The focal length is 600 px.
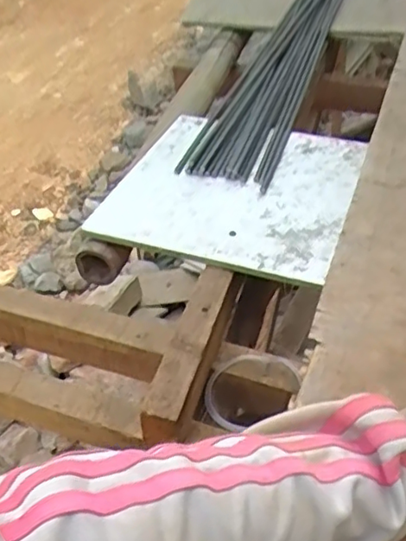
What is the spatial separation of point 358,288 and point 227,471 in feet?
1.047

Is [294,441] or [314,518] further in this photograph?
[294,441]

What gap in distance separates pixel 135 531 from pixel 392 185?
1.767 ft

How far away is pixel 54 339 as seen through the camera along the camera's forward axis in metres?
0.667

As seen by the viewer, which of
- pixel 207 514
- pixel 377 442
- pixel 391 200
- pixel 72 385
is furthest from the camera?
pixel 391 200

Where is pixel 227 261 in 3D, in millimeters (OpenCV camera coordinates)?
(26, -9, 631)

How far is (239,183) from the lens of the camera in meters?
0.743

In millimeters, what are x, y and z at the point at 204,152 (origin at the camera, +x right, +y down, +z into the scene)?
(2, -149, 785)

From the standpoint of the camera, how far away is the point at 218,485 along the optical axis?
283 millimetres

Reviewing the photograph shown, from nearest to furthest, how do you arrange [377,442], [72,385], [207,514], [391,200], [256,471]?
1. [207,514]
2. [256,471]
3. [377,442]
4. [72,385]
5. [391,200]

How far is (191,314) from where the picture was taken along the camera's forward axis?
574 mm

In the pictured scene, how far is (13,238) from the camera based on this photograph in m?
2.367

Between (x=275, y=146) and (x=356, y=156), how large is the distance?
0.105m

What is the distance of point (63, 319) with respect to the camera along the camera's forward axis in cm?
64.7

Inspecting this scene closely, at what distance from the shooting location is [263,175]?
74.7cm

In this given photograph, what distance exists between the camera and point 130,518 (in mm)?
254

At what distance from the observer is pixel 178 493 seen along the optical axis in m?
0.266

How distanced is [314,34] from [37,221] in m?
1.653

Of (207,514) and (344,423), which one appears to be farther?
(344,423)

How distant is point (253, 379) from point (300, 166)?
304mm

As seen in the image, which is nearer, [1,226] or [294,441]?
[294,441]

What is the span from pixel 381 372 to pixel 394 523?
0.626ft

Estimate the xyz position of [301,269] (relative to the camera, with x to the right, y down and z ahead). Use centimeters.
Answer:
(10.0, -0.1, 61.2)
